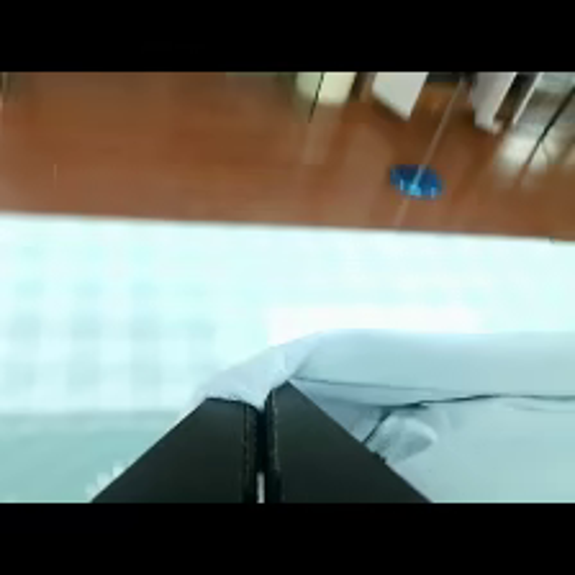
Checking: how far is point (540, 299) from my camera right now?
101 cm

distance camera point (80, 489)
65 cm

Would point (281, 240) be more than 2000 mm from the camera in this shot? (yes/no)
no

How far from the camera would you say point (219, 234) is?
96 cm

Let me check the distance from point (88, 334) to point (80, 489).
21 cm

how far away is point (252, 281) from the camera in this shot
91 cm

